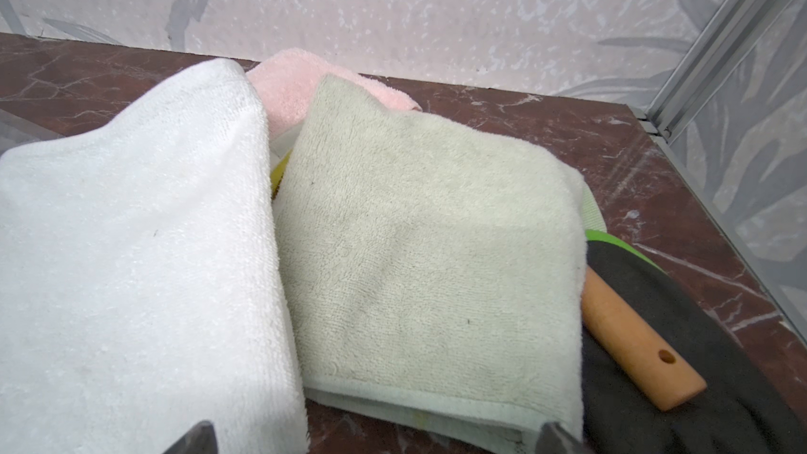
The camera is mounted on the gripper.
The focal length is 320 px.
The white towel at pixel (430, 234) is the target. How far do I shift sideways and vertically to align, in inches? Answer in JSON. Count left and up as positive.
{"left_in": -1.2, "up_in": 0.6}
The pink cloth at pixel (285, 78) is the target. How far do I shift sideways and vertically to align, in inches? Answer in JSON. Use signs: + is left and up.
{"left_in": 3.4, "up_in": 3.5}
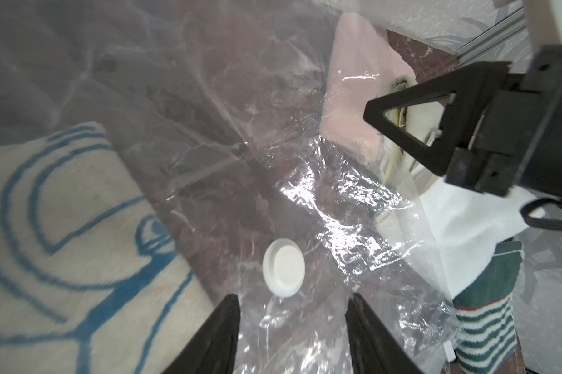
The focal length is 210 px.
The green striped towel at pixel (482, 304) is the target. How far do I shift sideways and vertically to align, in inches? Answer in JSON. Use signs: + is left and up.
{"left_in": -11.5, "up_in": -8.3}
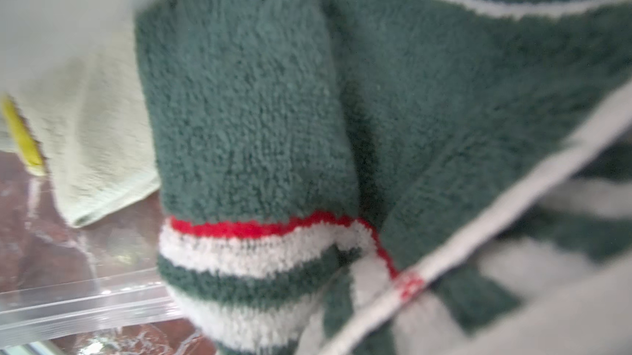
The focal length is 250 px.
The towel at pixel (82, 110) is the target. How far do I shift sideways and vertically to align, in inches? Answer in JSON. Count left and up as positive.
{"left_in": 5.2, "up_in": 2.6}
